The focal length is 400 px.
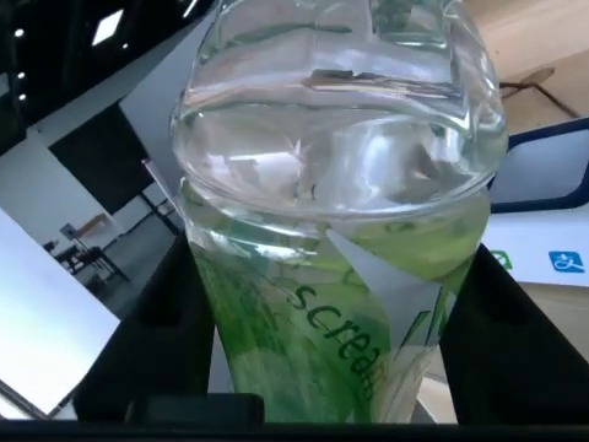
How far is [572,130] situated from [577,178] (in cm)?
5.6

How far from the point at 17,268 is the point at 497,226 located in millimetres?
3019

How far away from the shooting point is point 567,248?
0.850 ft

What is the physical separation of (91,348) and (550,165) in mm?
3004

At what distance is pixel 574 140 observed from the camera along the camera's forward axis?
290 millimetres

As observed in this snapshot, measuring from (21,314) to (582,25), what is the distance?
121.71 inches

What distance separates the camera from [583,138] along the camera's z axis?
28.6cm

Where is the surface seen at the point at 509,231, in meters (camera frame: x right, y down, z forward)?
(0.149, 0.007, 0.278)

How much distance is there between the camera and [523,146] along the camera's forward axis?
32.3 cm

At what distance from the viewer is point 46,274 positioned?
263.8 cm

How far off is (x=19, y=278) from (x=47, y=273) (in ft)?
0.534

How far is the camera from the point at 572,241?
0.254 m

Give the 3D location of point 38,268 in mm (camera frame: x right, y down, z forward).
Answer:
(-1694, 313, 2624)

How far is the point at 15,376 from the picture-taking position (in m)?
2.513

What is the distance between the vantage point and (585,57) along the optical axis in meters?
0.527

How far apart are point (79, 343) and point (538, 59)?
116.44 inches

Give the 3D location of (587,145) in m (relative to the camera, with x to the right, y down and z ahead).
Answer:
(0.204, -0.053, 0.278)

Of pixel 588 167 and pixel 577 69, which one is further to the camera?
pixel 577 69

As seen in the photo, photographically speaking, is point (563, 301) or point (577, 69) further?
point (577, 69)

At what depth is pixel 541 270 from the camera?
28.2cm
